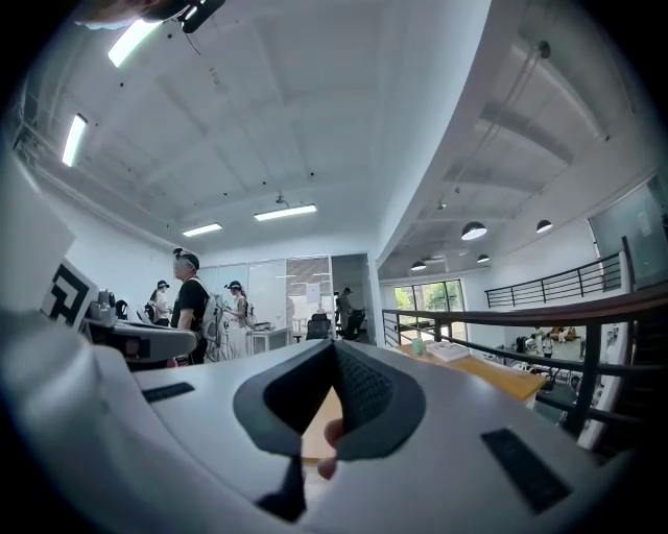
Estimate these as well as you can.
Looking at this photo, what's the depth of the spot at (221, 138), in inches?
Roughly 72.9 inches.
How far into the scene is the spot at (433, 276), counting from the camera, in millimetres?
Maybe 5843 millimetres.
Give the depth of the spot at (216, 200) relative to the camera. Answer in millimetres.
That's 3242 millimetres.
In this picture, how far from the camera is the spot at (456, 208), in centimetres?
Somewhere near 370.2 centimetres.
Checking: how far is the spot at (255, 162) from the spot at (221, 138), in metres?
My estimate is 0.748 metres.
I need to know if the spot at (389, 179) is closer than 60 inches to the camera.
no
